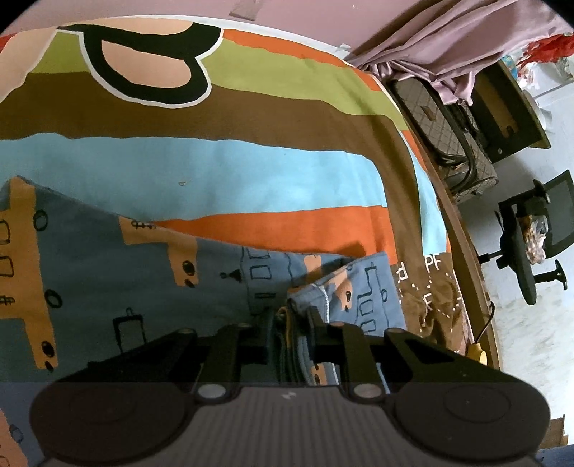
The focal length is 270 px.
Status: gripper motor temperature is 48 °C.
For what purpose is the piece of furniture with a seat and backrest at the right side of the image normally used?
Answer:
A chair is normally used for a person to sit on.
Determine whether the striped bedspread at x=215, y=169 or the office chair at x=519, y=254 is closer to the camera.
Answer:
The striped bedspread
Tell me how far into the scene the point at x=441, y=137 sits, measured from the camera. Use centimetres.
Answer:
44.9 centimetres
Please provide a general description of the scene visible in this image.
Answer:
The view looks down on a surface covered by a boldly patterned, multicoloured fabric, with a bunched piece of dark cloth near the gripper. The dark gripper extends across the lower part of the image. Beyond the edge of the surface, a pale floor, a chair and other household items can be seen.
Straight-line distance, the point at x=441, y=137 to the office chair at x=519, y=254 in centimetres?
Answer:
92.4 centimetres
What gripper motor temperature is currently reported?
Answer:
The reported gripper motor temperature is 48 °C.
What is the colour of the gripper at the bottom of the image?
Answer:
Black
